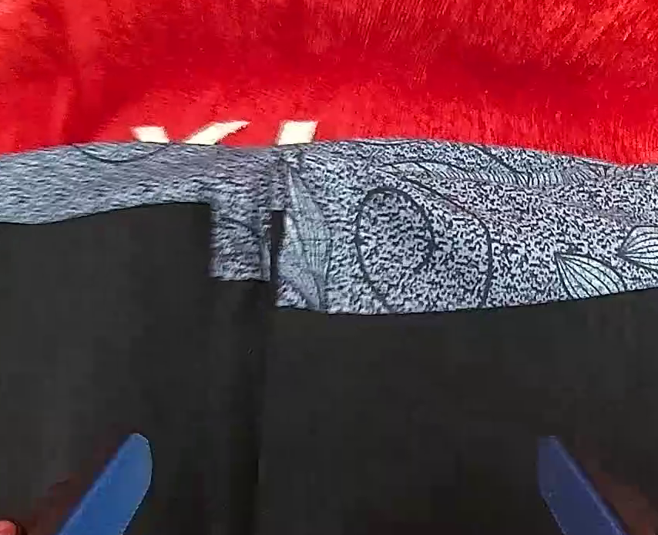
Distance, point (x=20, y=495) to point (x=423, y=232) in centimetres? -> about 19.0 cm
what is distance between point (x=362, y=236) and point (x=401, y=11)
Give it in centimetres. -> about 10.0 cm
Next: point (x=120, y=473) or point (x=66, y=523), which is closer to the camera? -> point (x=66, y=523)
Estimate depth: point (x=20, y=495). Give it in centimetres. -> about 14.7 cm
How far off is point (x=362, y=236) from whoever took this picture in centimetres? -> about 16.4 cm
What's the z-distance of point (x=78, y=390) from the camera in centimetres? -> about 16.1 cm
